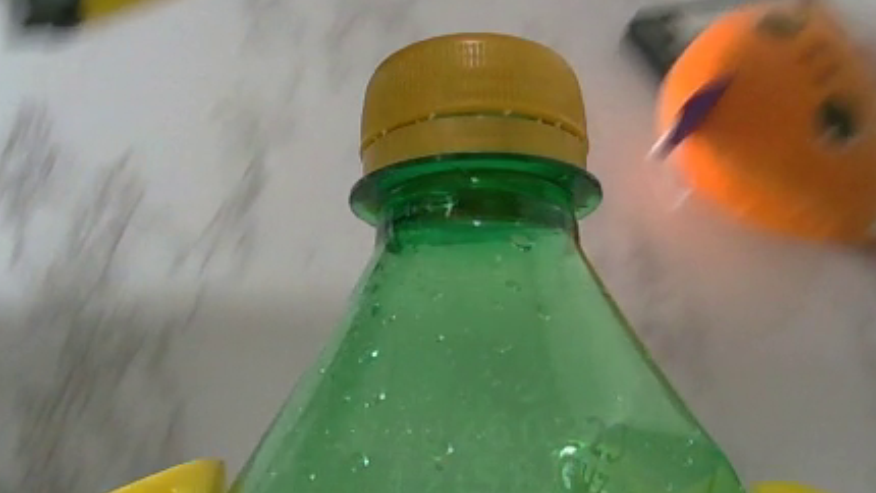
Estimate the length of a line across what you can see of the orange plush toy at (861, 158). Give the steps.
True span ~ 8.4 cm
Edges: (852, 240), (874, 52)
Span in pixels = sqrt((874 - 852)**2 + (240 - 52)**2) = 189 px
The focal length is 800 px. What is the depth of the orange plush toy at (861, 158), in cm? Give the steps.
Distance = focal length * true span / span in pixels = 800 * 8.4 / 189 = 35.6 cm
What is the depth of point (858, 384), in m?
0.350
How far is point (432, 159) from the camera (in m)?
0.092
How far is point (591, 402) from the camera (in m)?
0.079
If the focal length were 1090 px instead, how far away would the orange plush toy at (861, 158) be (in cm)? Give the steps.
Distance = focal length * true span / span in pixels = 1090 * 8.4 / 189 = 48.4 cm
